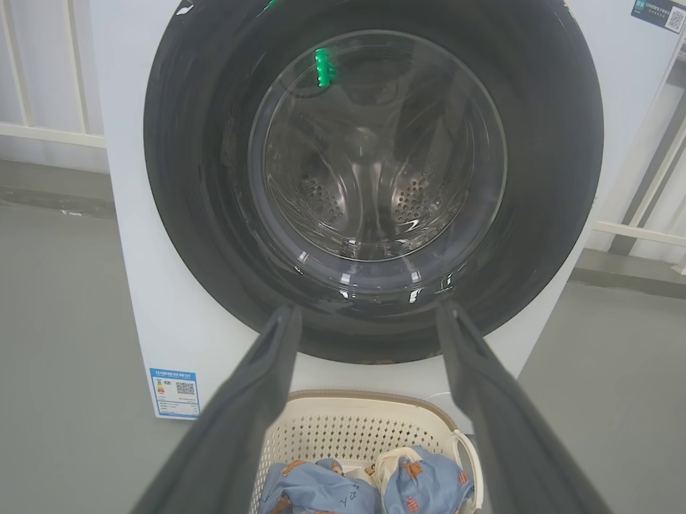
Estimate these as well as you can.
I'm trying to figure out if the door at (x=207, y=215) or the surface at (x=211, y=352) is closer to the camera. Which? The door at (x=207, y=215).
I'm trying to figure out if the surface at (x=381, y=204) or the surface at (x=38, y=235) is closer to the camera. Which? The surface at (x=381, y=204).
I'm trying to figure out if the surface at (x=73, y=144) or the surface at (x=168, y=234) is closer to the camera. Which? The surface at (x=168, y=234).
I'm trying to figure out if the surface at (x=226, y=63) or the surface at (x=166, y=268) is closer to the camera. Which? The surface at (x=226, y=63).
Tell me how far it is between the door at (x=207, y=215) and the surface at (x=73, y=144). Answer in centimetres. 132.4 centimetres.
